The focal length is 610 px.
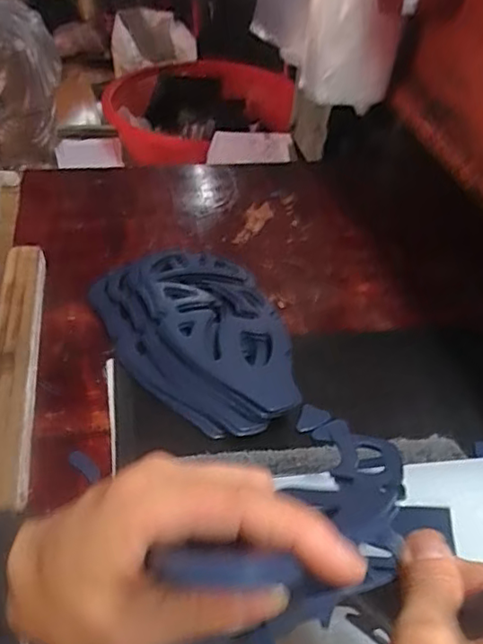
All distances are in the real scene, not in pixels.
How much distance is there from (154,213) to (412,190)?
0.354m

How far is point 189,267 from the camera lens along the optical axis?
2.001ft

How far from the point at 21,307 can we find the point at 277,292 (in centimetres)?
25.6

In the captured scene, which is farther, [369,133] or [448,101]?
[369,133]

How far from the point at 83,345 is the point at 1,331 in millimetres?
74

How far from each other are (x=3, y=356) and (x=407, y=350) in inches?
14.17

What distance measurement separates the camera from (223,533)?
176 millimetres

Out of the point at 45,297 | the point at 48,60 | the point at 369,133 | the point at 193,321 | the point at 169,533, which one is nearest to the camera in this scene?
the point at 169,533

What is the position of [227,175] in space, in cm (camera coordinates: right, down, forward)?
(-2.1, -19.7, 87.0)

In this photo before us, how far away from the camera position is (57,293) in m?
0.608

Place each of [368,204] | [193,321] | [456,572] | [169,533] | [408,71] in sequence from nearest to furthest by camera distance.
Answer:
1. [169,533]
2. [456,572]
3. [193,321]
4. [408,71]
5. [368,204]

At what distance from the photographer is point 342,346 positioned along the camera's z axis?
1.893 ft

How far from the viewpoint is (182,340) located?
515 millimetres

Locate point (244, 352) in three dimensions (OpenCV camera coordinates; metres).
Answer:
(0.002, 0.026, 0.511)

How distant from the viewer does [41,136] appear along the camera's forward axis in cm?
124.8

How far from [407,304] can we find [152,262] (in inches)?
10.22

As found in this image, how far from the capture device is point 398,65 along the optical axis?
715 millimetres

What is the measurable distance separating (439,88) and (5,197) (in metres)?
0.868

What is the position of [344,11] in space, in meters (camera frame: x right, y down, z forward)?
(0.102, -0.313, 0.681)

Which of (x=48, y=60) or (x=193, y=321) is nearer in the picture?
(x=193, y=321)

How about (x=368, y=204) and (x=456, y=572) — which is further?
(x=368, y=204)

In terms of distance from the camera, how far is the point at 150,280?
58.8 cm

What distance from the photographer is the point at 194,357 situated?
0.495 m
